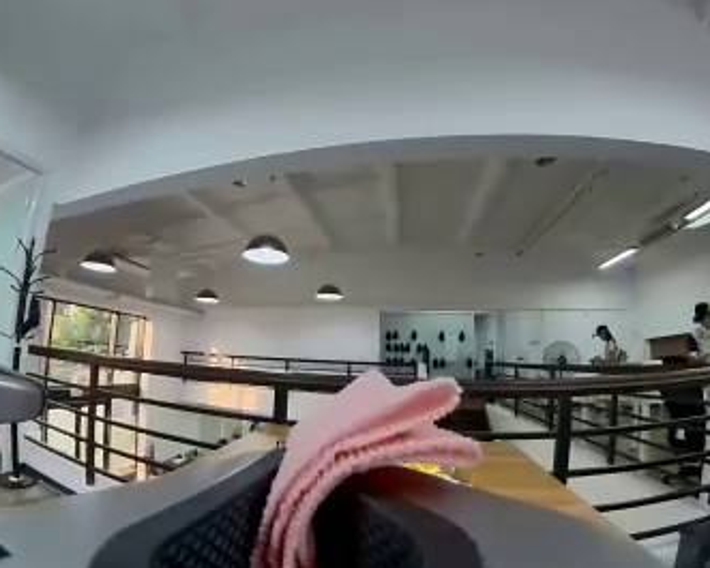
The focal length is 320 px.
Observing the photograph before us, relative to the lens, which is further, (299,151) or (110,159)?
(110,159)

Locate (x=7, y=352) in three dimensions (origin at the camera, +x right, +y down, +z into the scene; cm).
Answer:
(-222.9, 43.2, 137.0)

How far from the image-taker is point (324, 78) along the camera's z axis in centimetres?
169.1

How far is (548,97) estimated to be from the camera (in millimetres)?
1458

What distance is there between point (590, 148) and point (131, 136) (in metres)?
2.809

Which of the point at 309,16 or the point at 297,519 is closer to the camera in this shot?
the point at 297,519

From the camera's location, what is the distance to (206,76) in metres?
1.877

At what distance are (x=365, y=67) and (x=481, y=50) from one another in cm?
66.3

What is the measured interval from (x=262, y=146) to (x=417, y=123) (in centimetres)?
79.6

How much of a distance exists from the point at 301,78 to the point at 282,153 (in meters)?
0.560

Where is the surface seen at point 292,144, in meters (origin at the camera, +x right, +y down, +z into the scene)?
(-0.305, -0.721, 1.584)

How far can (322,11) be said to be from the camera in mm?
1844

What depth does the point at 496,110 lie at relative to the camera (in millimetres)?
1472

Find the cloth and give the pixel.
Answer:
[344, 442]

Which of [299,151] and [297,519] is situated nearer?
[297,519]

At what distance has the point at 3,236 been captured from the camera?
5.132 ft

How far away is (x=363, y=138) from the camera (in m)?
1.523

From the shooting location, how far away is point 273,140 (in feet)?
5.302
